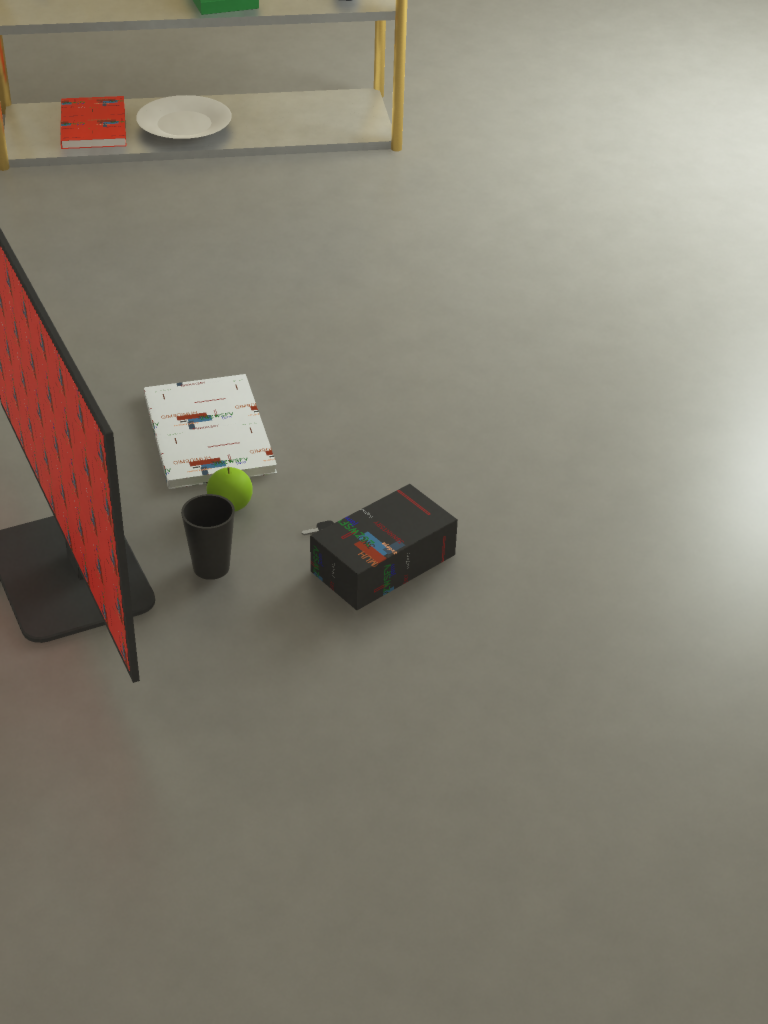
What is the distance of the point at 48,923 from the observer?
162.5cm

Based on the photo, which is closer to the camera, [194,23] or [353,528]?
[353,528]

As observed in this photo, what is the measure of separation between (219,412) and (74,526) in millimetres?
454

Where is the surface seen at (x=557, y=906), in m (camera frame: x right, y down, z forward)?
(0.182, 0.414, 1.658)

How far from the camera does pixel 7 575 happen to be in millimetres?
2009

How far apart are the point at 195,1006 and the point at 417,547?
671mm

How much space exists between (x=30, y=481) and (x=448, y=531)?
588 millimetres

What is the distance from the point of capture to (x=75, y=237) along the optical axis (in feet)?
8.738

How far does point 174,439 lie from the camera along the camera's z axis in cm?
222.3

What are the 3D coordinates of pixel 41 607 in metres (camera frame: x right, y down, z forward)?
(-0.427, 0.119, 1.966)

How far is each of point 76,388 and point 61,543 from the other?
1.552 ft

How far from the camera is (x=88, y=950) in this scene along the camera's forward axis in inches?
63.07

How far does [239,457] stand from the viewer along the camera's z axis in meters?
2.196

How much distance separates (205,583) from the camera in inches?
79.58

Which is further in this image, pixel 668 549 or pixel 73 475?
pixel 668 549

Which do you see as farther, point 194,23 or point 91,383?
point 194,23

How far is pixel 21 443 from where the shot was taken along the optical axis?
82.24 inches

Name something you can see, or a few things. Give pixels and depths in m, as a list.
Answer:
- book [208, 429]: 2.242 m
- cup [209, 534]: 1.966 m
